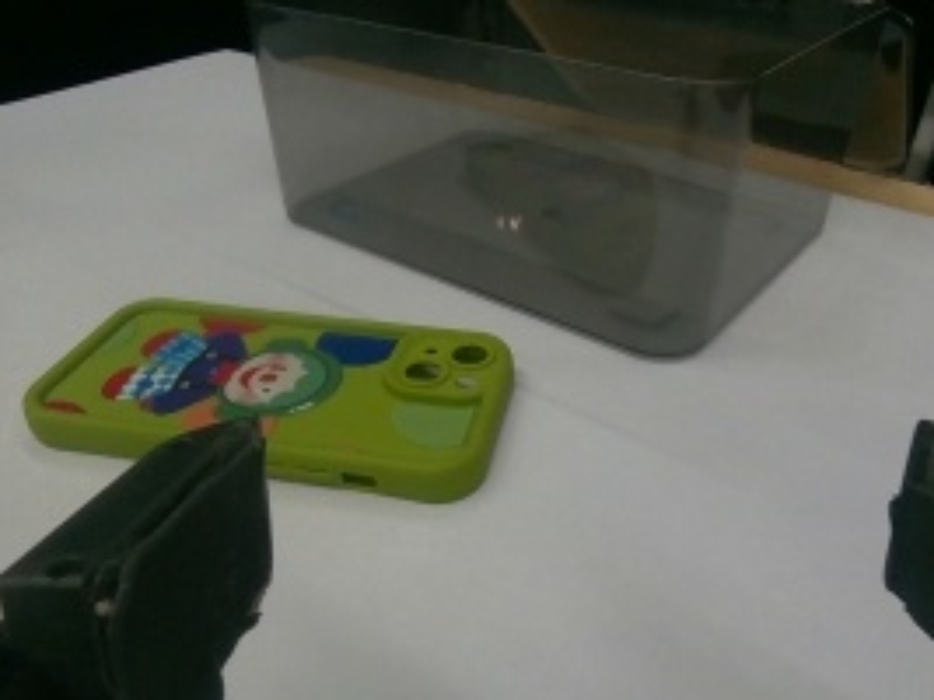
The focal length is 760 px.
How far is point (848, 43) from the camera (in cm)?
28.7
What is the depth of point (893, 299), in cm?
31.5
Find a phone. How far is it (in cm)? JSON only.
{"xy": [372, 397], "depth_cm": 24.7}
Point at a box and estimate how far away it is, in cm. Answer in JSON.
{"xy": [515, 138], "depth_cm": 26.4}
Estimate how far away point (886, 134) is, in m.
0.41
